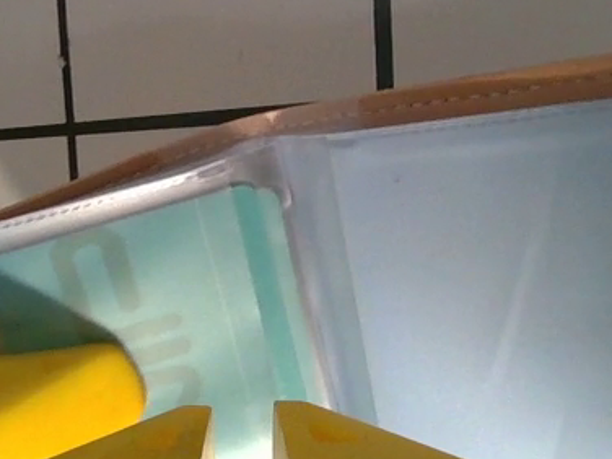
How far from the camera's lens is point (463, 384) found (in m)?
0.141

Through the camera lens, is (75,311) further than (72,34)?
No

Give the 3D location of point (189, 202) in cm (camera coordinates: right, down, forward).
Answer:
(-2.1, -0.5, 11.4)

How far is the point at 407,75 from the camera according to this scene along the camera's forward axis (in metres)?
0.141

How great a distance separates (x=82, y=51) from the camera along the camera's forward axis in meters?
0.182

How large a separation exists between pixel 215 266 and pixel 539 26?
0.255 ft

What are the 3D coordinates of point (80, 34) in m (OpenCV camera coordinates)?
(-0.067, -0.058, 0.182)

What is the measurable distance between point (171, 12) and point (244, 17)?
0.023 metres

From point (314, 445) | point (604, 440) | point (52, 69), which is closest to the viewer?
point (314, 445)

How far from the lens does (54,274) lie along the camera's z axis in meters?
0.115

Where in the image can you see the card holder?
[523, 275]

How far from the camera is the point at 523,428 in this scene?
0.138 m

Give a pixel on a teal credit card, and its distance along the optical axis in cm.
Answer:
[145,275], 11.8 cm

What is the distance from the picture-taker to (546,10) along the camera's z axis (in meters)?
0.128

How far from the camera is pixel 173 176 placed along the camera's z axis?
113 millimetres

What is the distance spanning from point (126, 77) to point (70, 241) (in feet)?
0.255

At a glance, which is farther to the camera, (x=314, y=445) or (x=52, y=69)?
(x=52, y=69)

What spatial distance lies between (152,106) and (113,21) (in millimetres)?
28

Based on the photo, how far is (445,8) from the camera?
0.136 meters
